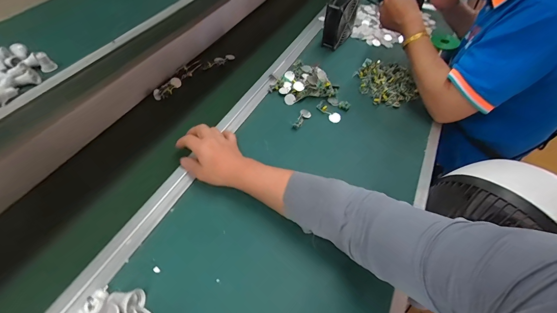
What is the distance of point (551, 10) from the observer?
40.5 centimetres

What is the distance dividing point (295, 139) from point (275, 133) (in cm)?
4.4

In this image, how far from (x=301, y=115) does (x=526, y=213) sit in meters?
0.402

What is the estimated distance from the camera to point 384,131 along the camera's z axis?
2.004 feet

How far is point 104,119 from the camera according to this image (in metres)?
0.549

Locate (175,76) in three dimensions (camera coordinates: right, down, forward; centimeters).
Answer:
(-25.7, -19.9, 70.6)

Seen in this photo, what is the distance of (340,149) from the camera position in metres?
0.589

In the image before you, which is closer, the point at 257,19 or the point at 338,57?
the point at 338,57

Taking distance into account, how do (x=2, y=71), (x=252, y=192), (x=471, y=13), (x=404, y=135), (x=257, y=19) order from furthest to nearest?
(x=257, y=19)
(x=471, y=13)
(x=2, y=71)
(x=404, y=135)
(x=252, y=192)

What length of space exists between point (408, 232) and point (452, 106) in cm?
38.0

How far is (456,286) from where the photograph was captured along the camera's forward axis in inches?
9.60

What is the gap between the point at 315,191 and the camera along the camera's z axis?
413 mm

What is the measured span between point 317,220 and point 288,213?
5.3cm

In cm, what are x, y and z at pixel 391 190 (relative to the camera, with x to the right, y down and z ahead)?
(22.1, 6.7, 55.2)

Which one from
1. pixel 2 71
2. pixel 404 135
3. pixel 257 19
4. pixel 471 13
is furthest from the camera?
pixel 257 19

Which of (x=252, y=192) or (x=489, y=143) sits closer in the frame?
(x=252, y=192)

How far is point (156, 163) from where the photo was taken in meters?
0.540

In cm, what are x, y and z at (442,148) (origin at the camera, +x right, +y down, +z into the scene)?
(40.2, -1.9, 69.5)

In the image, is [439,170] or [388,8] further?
[439,170]

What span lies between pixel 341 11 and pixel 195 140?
50.4cm

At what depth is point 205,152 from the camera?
0.489 m

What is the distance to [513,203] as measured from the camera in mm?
393

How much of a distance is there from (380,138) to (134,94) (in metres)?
0.536
